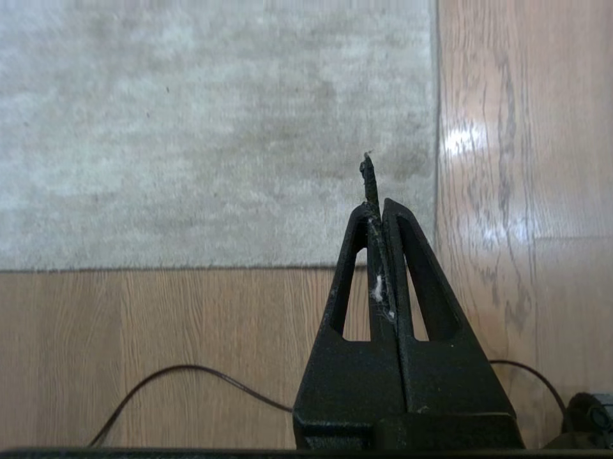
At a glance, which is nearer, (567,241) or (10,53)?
(567,241)

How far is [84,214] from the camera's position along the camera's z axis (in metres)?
0.687

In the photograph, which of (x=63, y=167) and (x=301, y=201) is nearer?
(x=301, y=201)

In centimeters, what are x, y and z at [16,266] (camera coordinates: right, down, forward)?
(-45.9, 5.9, 69.8)

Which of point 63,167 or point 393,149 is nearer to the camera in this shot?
point 393,149

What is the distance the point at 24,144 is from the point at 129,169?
18.0 cm

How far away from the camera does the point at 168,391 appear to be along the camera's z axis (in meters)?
0.655

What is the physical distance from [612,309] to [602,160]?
0.755 ft

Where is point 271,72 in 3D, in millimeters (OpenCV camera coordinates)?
(-54, -248, 664)

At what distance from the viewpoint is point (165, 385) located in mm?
657

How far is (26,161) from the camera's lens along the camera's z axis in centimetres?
70.5

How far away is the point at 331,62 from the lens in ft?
2.142

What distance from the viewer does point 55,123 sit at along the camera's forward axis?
27.68 inches

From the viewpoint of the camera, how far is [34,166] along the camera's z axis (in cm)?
70.3

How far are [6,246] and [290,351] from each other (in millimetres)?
484

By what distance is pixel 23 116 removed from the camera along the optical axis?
71.0cm

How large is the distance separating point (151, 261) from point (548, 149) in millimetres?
643

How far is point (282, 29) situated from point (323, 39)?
0.068 m

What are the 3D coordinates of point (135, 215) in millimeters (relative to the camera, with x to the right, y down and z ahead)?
(-266, -21, 675)

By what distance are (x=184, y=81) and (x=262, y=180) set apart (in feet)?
0.674

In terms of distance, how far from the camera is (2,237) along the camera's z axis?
0.703m
